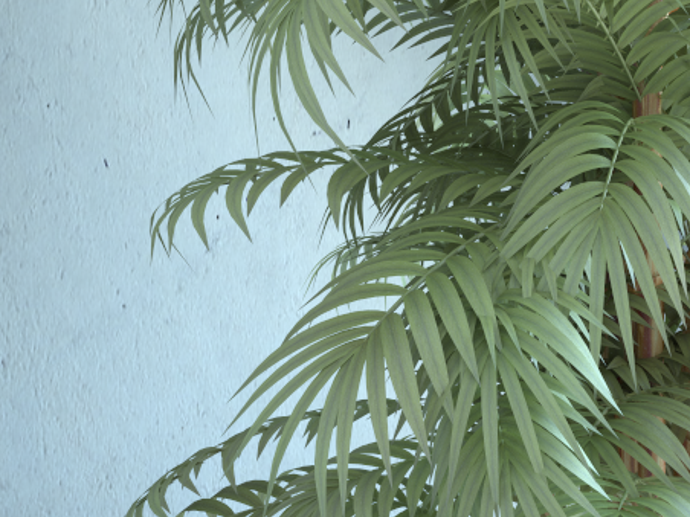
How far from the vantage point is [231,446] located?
1210mm

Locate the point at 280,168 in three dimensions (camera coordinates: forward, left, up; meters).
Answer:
(1.12, 0.05, 0.07)

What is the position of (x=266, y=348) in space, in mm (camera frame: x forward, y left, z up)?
(2268, 131, -149)

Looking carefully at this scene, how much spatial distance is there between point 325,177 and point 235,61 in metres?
0.26

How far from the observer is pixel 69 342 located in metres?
2.08

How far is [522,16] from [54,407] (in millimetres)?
1228

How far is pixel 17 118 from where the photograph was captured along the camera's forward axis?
6.64 feet

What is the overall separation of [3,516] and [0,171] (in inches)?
20.1

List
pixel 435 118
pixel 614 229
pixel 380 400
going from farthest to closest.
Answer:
pixel 435 118, pixel 614 229, pixel 380 400

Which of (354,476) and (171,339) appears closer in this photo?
(354,476)

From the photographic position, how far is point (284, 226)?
228 cm

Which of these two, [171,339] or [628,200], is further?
[171,339]

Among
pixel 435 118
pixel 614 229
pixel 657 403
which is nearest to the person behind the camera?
pixel 614 229

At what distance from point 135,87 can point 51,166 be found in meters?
0.19

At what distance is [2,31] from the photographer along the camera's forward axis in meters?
2.00

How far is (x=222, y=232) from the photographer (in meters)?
2.22

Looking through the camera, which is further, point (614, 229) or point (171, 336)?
point (171, 336)

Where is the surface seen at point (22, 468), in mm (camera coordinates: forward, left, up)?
(2042, 481, -313)

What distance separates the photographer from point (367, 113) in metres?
2.37

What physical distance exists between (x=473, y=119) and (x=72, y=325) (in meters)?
0.96

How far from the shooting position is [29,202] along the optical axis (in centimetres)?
204

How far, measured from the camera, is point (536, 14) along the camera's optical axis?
1071mm

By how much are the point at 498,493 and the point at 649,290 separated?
0.61 feet
